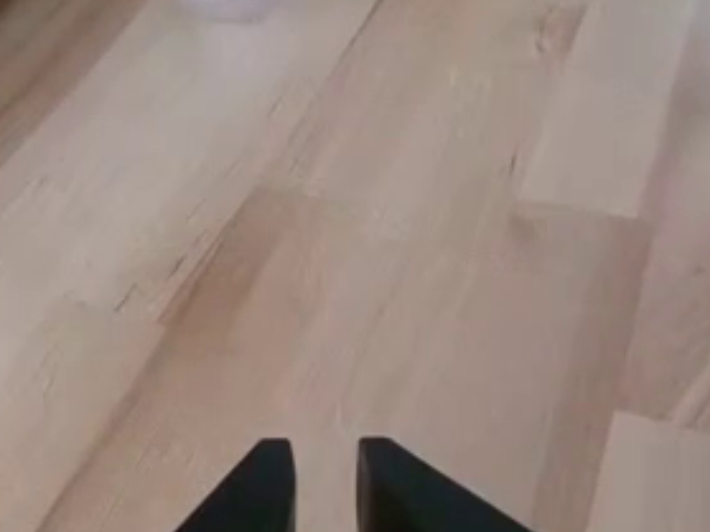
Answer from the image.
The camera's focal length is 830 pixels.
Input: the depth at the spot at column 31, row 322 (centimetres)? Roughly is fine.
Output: about 28 cm
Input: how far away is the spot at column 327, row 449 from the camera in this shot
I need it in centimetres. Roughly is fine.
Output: about 24 cm
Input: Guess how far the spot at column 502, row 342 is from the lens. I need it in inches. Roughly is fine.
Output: about 10 in
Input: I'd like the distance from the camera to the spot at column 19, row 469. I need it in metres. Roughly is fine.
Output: about 0.24 m
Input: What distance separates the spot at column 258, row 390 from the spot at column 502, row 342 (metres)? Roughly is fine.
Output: about 0.08 m
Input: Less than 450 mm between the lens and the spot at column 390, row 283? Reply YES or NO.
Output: YES
